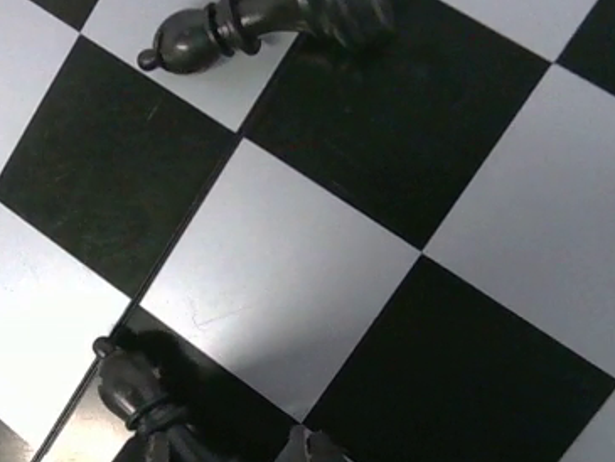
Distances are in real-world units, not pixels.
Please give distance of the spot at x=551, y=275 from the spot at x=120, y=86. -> 7.1 centimeters
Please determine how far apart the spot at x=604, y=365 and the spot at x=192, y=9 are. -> 7.6 centimeters
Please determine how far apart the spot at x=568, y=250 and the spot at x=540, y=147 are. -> 1.5 centimeters
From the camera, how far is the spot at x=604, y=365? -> 9.6 centimeters
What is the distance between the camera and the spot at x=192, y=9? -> 9.4 centimeters
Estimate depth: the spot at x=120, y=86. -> 10.4 centimeters
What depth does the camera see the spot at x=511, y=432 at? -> 9.7 centimeters
